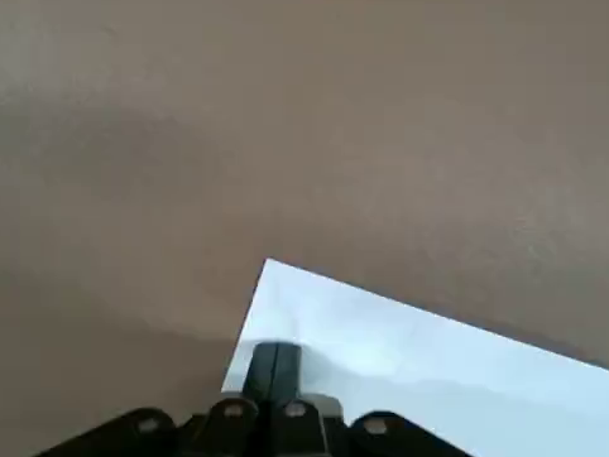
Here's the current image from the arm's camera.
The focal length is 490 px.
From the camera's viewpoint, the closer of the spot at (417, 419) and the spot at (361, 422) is the spot at (361, 422).
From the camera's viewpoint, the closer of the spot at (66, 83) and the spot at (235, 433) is the spot at (235, 433).
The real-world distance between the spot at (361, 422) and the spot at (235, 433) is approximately 2.8 cm.
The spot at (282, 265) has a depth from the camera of 15.5 cm.
